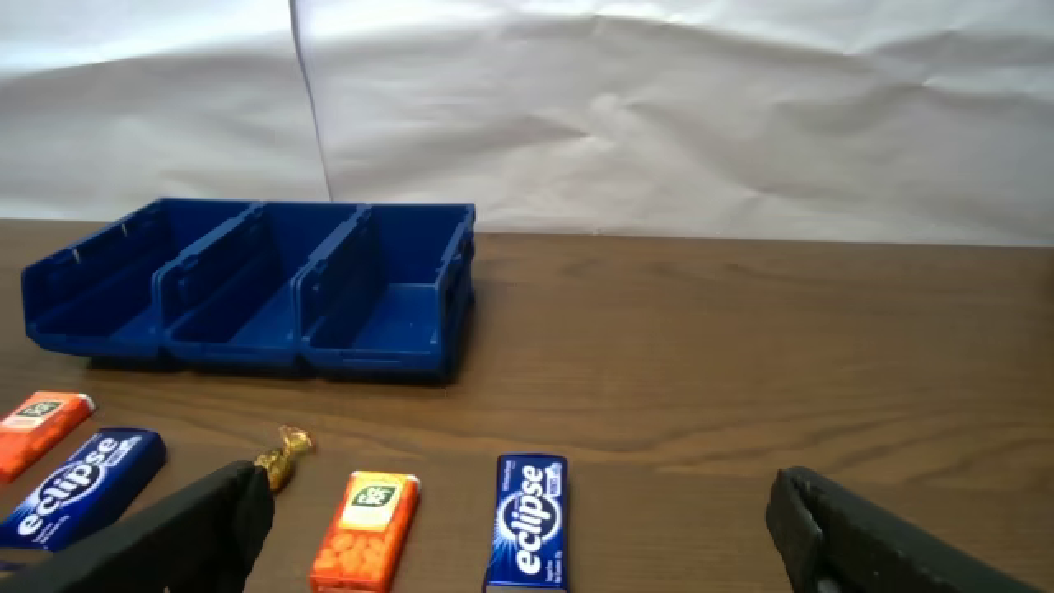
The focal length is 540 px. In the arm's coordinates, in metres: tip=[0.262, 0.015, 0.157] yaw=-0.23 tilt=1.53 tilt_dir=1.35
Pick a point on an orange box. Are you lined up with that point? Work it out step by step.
Orange box: at (359, 550)
Spot straight below the gripper: below the image
Gap right in the image: about -0.084 m
Gap up in the image: about 0.089 m
Image right, in the arm's axes = (cos(yaw), sin(yaw)) = (cos(-0.23), sin(-0.23)) = (0.974, -0.228)
Image up, in the arm's axes = (-sin(yaw), cos(yaw)) = (0.228, 0.974)
Move = gap right * image right + gap up * image up = -0.084 * (0.974, -0.228) + 0.089 * (0.228, 0.974) = (-0.062, 0.106) m
New position = tip + move = (0.262, 0.015) + (-0.062, 0.106) = (0.200, 0.121) m
Length of the move = sqrt((-0.062)^2 + 0.106^2) = 0.123 m
Lined up (within 0.02 m)? 0.123 >= 0.02, so no
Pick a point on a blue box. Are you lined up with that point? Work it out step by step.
Blue box: at (529, 549)
Spot straight below the gripper: below the image
Gap right in the image: about -0.002 m
Gap up in the image: about 0.087 m
Image right, in the arm's axes = (cos(yaw), sin(yaw)) = (cos(-0.23), sin(-0.23)) = (0.974, -0.228)
Image up, in the arm's axes = (-sin(yaw), cos(yaw)) = (0.228, 0.974)
Move = gap right * image right + gap up * image up = -0.002 * (0.974, -0.228) + 0.087 * (0.228, 0.974) = (0.018, 0.085) m
New position = tip + move = (0.262, 0.015) + (0.018, 0.085) = (0.280, 0.100) m
Length of the move = sqrt(0.018^2 + 0.085^2) = 0.087 m
Lined up (within 0.02 m)? 0.087 >= 0.02, so no
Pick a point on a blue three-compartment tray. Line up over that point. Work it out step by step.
Blue three-compartment tray: at (214, 282)
Spot straight below the gripper: below the image
Gap right in the image: about -0.249 m
Gap up in the image: about 0.291 m
Image right, in the arm's axes = (cos(yaw), sin(yaw)) = (cos(-0.23), sin(-0.23)) = (0.974, -0.228)
Image up, in the arm's axes = (-sin(yaw), cos(yaw)) = (0.228, 0.974)
Move = gap right * image right + gap up * image up = -0.249 * (0.974, -0.228) + 0.291 * (0.228, 0.974) = (-0.176, 0.340) m
New position = tip + move = (0.262, 0.015) + (-0.176, 0.340) = (0.086, 0.355) m
Length of the move = sqrt((-0.176)^2 + 0.340^2) = 0.383 m
Lined up before the move (within 0.02 m)? 0.383 >= 0.02, so no
